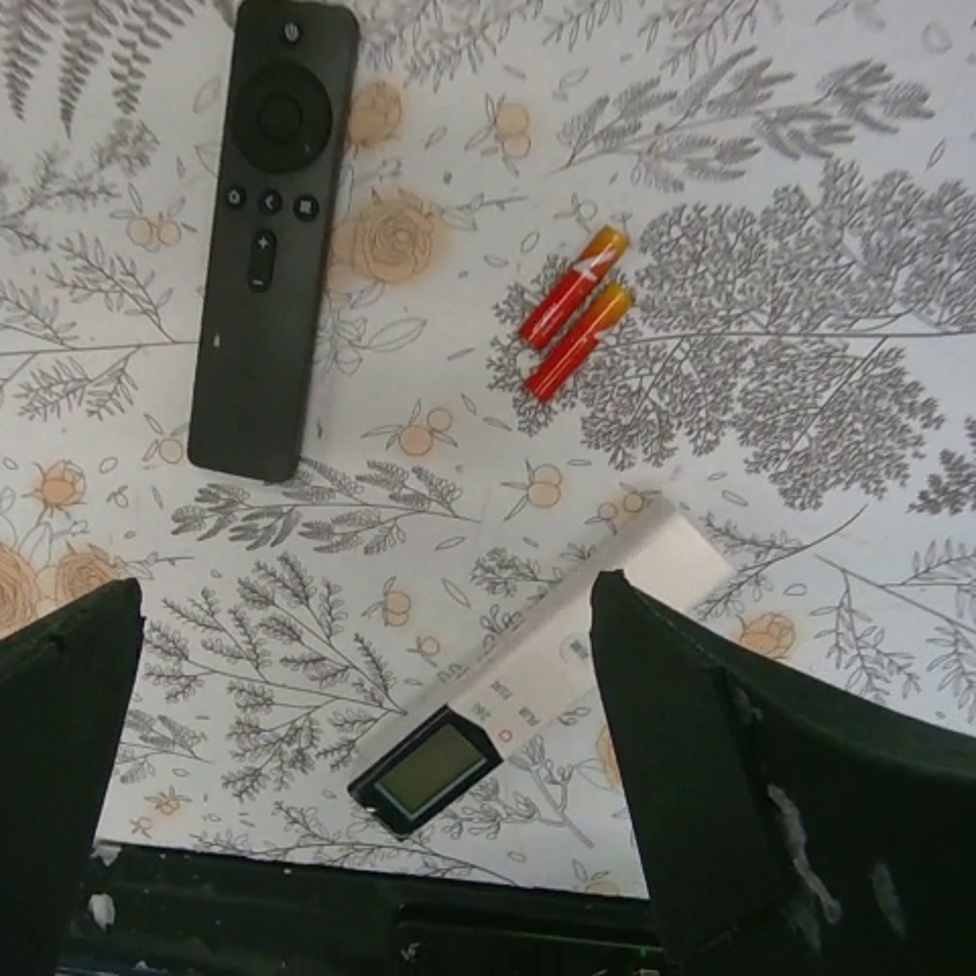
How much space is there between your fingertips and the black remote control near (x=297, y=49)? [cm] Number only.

18.3

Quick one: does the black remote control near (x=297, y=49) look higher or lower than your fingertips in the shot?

higher

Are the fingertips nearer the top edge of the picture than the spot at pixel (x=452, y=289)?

no

